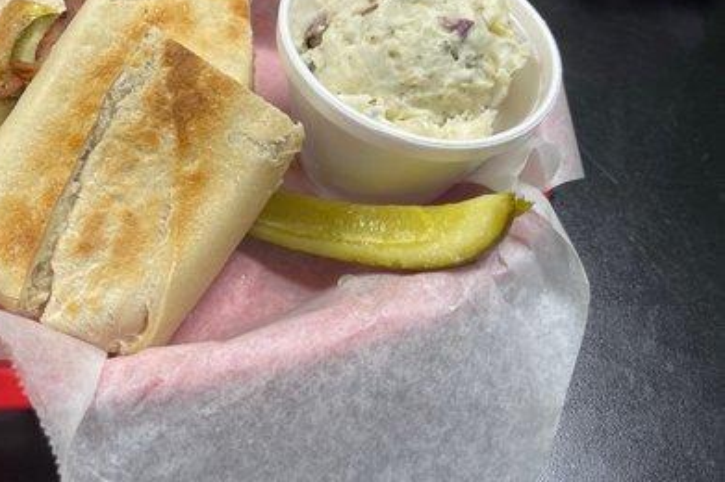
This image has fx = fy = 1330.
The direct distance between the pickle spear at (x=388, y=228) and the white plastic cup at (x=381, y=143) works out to 3 cm.
